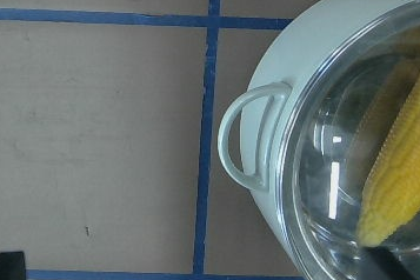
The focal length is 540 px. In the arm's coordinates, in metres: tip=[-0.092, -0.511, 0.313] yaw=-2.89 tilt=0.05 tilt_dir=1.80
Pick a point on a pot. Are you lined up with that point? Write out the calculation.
Pot: pixel (283, 90)
Where the gripper would land: (160, 76)
Offset right in the image ≈ 0.075 m
Offset up in the image ≈ 0.012 m (as if seen from straight overhead; perspective puts the point's pixel below the landing spot)
Image right, in the arm's axes = (cos(yaw), sin(yaw)) = (cos(-2.89), sin(-2.89)) = (-0.969, -0.249)
Image up, in the arm's axes = (-sin(yaw), cos(yaw)) = (0.249, -0.969)
Move = offset right * image right + offset up * image up = 0.075 * (-0.969, -0.249) + 0.012 * (0.249, -0.969) = (-0.070, -0.030) m
Target = tip + move = (-0.092, -0.511) + (-0.070, -0.030) = (-0.162, -0.541) m
Length of the move = sqrt((-0.070)^2 + (-0.030)^2) = 0.076 m
Lined up (within 0.02 m)? 0.076 >= 0.02, so no
